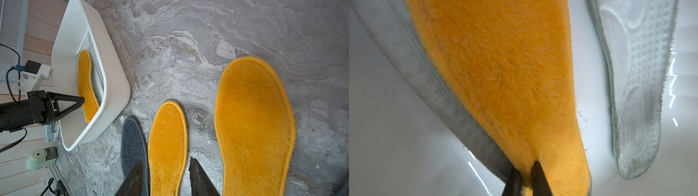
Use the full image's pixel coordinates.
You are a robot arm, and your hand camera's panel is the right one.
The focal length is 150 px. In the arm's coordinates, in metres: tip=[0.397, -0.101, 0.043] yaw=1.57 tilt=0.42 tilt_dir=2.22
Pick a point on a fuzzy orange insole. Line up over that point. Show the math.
Fuzzy orange insole: pixel (494, 53)
Spot straight below the gripper: (528, 169)
Gap right in the image ~ -0.018 m
Gap up in the image ~ 0.069 m
Image right, in the arm's axes = (cos(yaw), sin(yaw)) = (cos(1.57), sin(1.57)) = (0.001, 1.000)
Image up, in the arm's axes = (-sin(yaw), cos(yaw)) = (-1.000, 0.001)
Move = gap right * image right + gap up * image up = -0.018 * (0.001, 1.000) + 0.069 * (-1.000, 0.001) = (-0.069, -0.018) m
New position = tip + move = (0.397, -0.101) + (-0.069, -0.018) = (0.328, -0.119) m
Distance to move = sqrt((-0.069)**2 + (-0.018)**2) = 0.071 m
Lined up before moving (within 0.02 m)? 0.071 >= 0.02, so no
